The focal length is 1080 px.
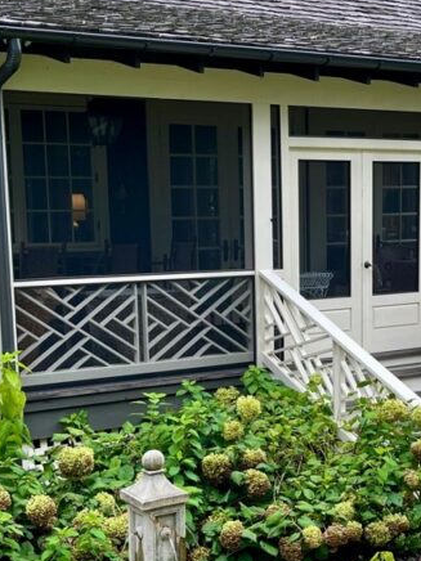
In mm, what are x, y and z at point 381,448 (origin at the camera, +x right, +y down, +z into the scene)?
(1189, 1167, 7375)

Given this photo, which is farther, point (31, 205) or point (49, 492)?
point (31, 205)

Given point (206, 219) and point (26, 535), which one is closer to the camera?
point (26, 535)

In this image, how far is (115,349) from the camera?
912 cm

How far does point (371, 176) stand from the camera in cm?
1054

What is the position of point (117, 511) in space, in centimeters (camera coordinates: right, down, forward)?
(-57, 141, 655)

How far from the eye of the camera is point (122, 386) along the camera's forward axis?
29.3 ft

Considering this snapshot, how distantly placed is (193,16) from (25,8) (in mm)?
1990

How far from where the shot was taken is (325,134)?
1027 centimetres

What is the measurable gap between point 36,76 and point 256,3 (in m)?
3.96

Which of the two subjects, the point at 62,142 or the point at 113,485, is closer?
the point at 113,485

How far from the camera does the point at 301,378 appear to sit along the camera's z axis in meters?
9.20

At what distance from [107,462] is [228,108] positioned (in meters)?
3.79

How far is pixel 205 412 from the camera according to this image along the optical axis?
777 centimetres

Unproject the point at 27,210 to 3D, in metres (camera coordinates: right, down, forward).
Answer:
(-1.50, -0.56, 9.22)

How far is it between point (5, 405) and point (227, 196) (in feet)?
11.4

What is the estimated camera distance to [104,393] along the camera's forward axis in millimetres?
8835

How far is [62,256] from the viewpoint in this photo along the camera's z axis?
9.31m

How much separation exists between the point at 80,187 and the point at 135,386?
177 cm

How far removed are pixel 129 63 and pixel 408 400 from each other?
3.50 meters

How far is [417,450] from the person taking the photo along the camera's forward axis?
281 inches
